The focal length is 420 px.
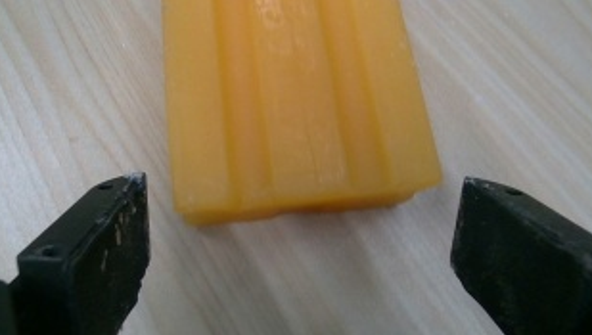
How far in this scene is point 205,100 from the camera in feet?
0.363

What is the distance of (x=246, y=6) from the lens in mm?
121

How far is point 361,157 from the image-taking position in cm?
11.4

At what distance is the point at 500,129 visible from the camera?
15.7 cm

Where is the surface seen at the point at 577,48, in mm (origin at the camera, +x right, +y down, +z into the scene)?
(109, -46, 171)

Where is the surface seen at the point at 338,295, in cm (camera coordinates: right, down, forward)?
(1.3, 4.1, 13.3)

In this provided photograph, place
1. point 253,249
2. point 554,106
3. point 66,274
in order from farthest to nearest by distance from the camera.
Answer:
point 554,106 → point 253,249 → point 66,274

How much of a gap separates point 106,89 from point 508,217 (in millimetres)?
126

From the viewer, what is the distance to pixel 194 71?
112 millimetres

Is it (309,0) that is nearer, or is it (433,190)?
(309,0)

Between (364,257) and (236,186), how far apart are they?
0.178 feet

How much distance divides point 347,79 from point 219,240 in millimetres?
63

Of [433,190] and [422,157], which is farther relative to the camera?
[433,190]

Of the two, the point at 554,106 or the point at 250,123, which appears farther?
the point at 554,106

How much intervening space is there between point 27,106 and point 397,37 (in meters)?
0.123

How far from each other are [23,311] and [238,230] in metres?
0.077

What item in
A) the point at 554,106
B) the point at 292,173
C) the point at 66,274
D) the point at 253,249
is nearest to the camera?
the point at 66,274

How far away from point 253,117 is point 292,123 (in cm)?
1.0

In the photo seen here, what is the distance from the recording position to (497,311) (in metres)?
0.085

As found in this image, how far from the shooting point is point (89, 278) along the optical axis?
2.55 inches

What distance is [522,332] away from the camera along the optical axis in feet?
0.258

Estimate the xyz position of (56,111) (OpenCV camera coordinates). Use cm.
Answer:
(-8.2, -1.9, 13.5)

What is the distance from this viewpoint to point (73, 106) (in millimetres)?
136
